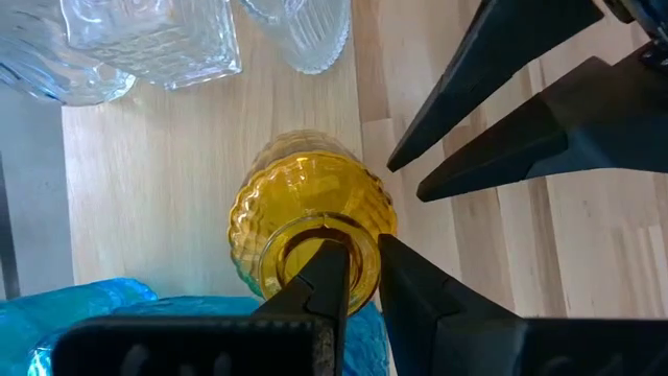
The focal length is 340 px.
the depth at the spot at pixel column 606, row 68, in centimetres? Roughly 10.5 centimetres
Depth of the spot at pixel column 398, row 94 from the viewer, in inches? Roughly 13.1 inches
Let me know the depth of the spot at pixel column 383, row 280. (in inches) Roughly 3.7 inches
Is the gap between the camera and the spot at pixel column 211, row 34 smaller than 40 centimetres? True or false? True
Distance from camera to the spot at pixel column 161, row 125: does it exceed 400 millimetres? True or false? False
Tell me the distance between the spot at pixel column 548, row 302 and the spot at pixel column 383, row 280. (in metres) Roughly 0.298 metres
